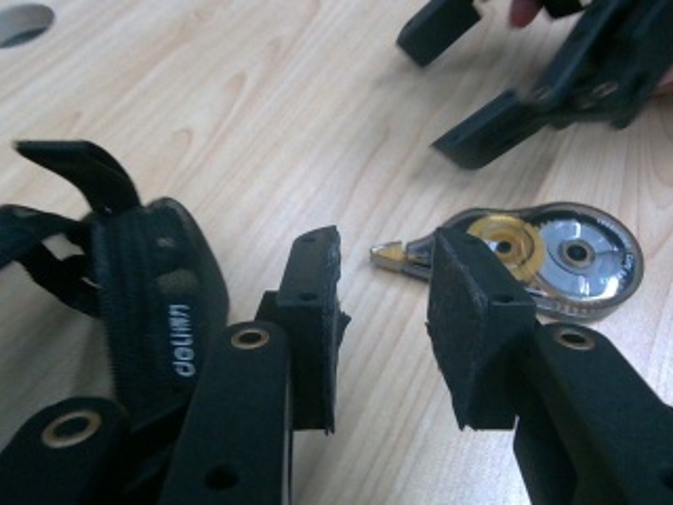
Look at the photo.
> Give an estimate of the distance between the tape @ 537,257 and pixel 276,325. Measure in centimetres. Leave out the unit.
13.2
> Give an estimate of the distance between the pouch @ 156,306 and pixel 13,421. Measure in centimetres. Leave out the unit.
10.3
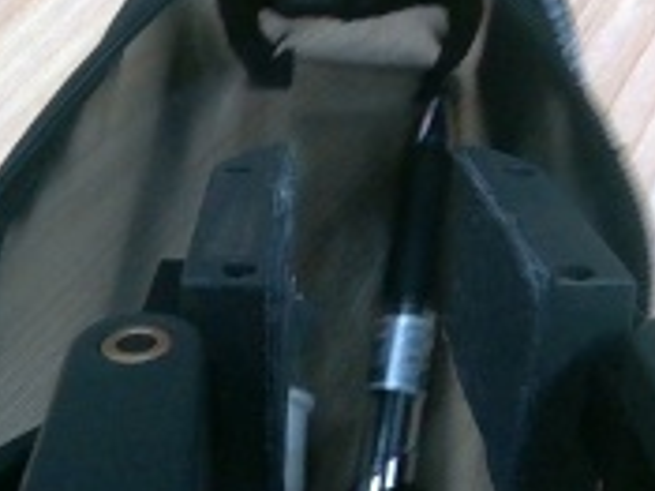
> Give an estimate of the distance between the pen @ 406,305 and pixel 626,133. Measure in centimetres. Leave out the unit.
7.3
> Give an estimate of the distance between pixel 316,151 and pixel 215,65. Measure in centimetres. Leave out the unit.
3.6
